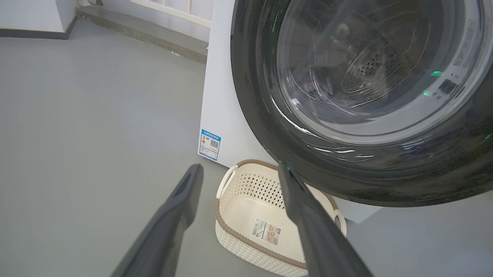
Q1. Which is farther away in this picture, the label sticker at pixel (209, 139) or the white railing?
A1. The white railing.

Q2. Judging by the image, how wide do you think the label sticker at pixel (209, 139) is? In cm, please.
A2. Around 6.6 cm.

Q3. Guess how far the basket is from the lens. In cm, please.
A3. Around 52.3 cm.

